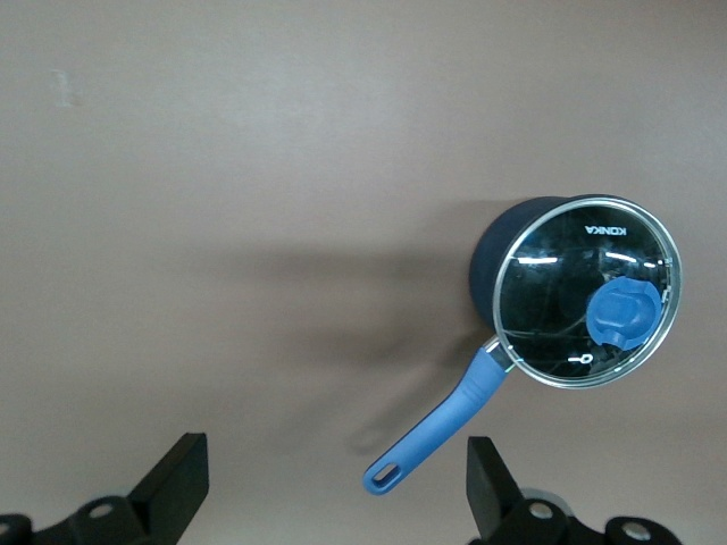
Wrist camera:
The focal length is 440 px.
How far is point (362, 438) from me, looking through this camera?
48.6 centimeters.

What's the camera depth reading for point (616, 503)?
53.9 centimeters.

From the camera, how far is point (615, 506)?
54.0 centimeters.

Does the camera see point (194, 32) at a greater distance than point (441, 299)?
No.

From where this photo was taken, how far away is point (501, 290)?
36.8 centimeters.

